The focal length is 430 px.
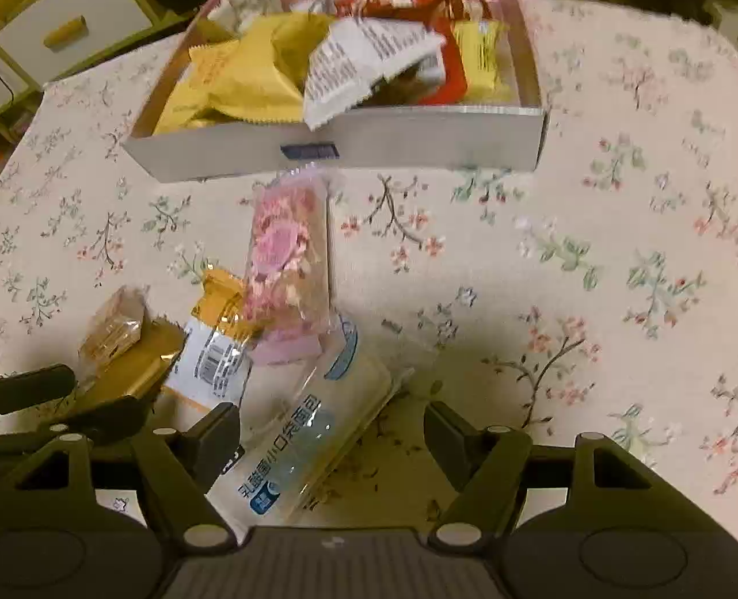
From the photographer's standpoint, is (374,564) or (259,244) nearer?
(374,564)

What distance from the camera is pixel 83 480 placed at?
0.194 ft

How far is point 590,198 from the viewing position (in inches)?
8.14

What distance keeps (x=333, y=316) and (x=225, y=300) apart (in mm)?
62

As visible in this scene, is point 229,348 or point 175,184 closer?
point 229,348

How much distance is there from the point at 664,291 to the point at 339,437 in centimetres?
17.5

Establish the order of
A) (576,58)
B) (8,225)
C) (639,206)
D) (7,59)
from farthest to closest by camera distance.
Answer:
(7,59), (8,225), (576,58), (639,206)

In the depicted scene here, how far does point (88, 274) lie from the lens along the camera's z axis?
25.5cm

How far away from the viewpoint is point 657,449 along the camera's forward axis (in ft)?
0.510

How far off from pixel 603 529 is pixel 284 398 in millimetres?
165

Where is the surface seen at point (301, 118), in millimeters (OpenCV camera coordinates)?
(-33, -92, 201)

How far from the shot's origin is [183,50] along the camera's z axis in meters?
0.275

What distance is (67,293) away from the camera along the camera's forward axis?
25.3 centimetres

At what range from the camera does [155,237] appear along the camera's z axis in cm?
25.6

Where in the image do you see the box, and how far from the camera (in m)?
(393, 138), 0.211 m

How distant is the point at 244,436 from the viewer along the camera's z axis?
0.194 metres

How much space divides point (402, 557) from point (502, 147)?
0.665ft

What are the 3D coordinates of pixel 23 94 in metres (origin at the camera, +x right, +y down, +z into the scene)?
(-0.823, -0.516, 0.695)
